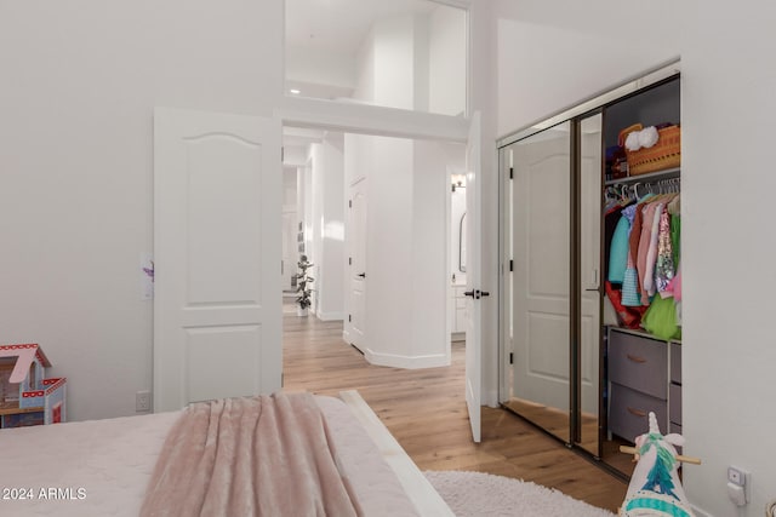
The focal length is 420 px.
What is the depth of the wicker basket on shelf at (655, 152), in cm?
230.7
